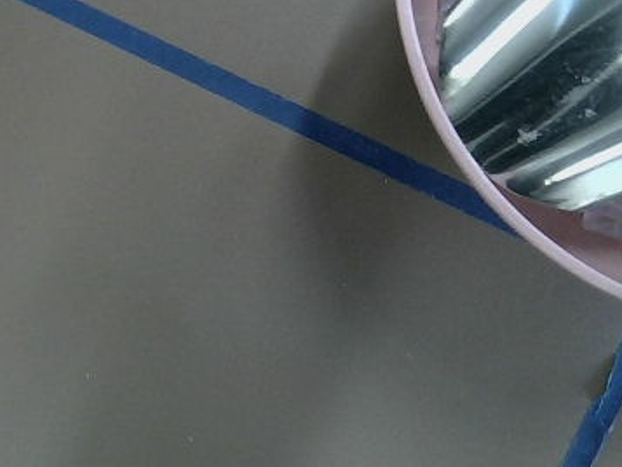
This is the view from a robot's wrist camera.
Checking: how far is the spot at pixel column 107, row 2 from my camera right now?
Approximately 31.2 centimeters.
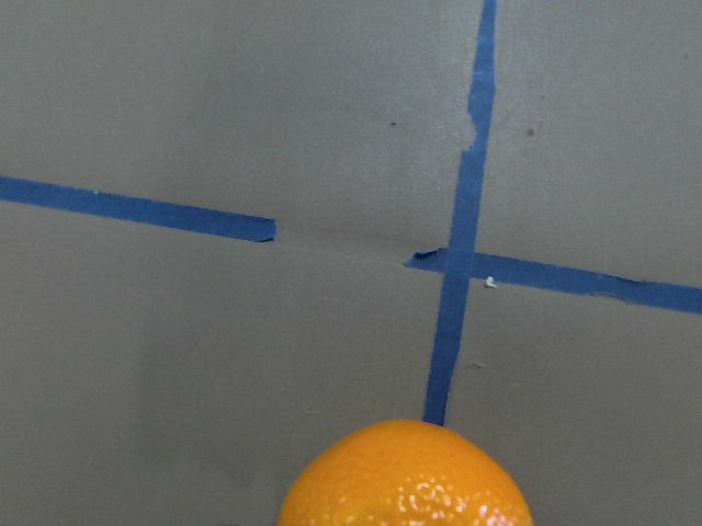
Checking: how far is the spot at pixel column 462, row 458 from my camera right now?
Approximately 14.5 centimeters.
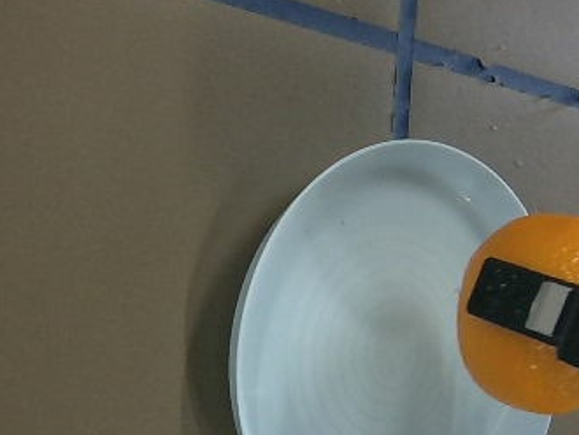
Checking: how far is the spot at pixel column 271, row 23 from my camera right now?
Approximately 33.9 centimeters.
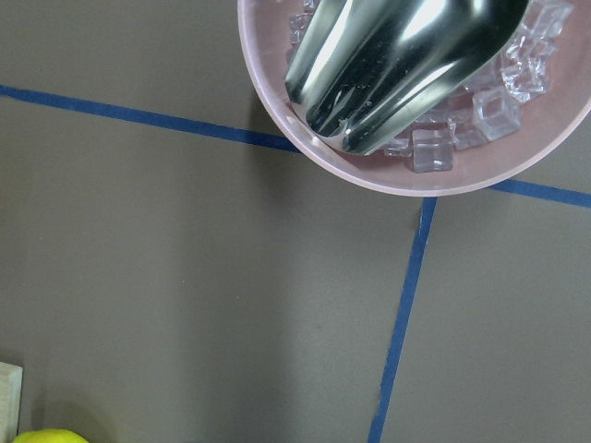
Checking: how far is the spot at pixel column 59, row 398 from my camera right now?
Approximately 37.3 centimeters.
